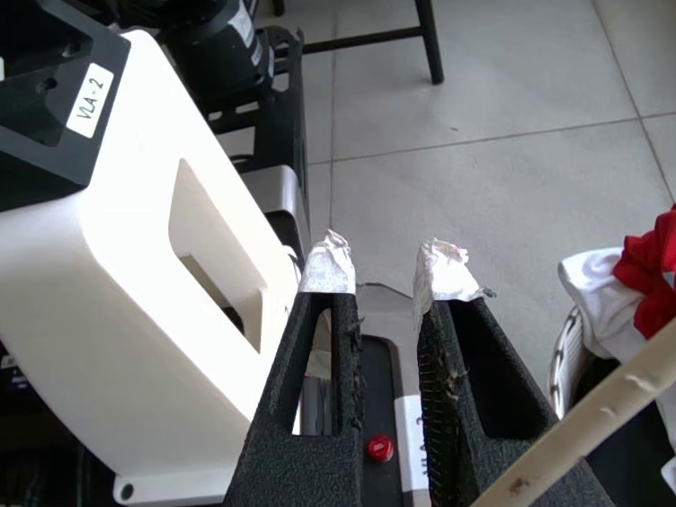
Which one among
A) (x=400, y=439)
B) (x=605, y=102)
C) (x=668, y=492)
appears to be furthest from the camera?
(x=605, y=102)

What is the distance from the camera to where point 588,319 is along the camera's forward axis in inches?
22.38

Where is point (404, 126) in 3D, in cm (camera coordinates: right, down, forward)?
(14.8, -27.9, 129.7)

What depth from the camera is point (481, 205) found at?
111.4cm

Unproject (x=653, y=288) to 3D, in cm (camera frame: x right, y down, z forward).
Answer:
(28.7, 3.2, 52.7)

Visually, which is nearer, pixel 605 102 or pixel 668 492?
pixel 668 492

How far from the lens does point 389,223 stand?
1140 millimetres

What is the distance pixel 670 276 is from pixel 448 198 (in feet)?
2.228

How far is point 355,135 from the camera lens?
1.317 m

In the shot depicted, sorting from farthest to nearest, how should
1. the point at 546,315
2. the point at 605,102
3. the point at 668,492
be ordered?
the point at 605,102, the point at 546,315, the point at 668,492

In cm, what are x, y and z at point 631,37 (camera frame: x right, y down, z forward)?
(63.7, -46.8, 127.5)

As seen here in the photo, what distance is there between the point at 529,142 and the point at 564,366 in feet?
2.386

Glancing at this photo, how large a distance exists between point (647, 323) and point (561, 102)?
2.696 feet

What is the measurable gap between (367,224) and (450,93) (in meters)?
0.394

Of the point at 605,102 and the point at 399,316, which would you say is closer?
the point at 399,316

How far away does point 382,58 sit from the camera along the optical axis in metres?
1.460

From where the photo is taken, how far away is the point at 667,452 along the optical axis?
1.595ft

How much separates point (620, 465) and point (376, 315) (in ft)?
1.051

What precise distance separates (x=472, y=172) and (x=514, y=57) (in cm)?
35.3

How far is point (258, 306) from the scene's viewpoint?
0.407 metres

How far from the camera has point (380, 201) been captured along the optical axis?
1183 mm

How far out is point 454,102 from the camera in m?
1.300
